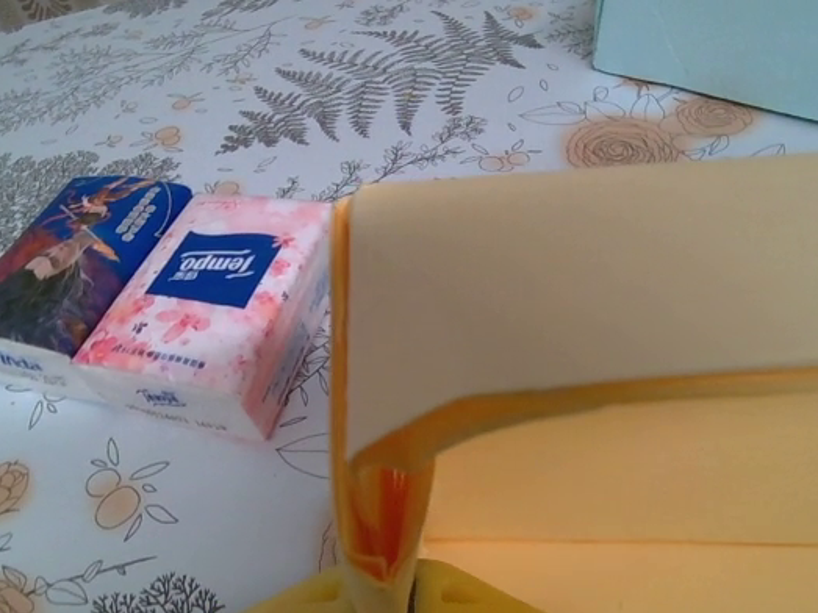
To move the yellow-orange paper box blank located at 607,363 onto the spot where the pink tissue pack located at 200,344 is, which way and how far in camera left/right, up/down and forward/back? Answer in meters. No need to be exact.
0.07 to the left, then 0.01 up, then 0.10 forward
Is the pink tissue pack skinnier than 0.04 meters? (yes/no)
no
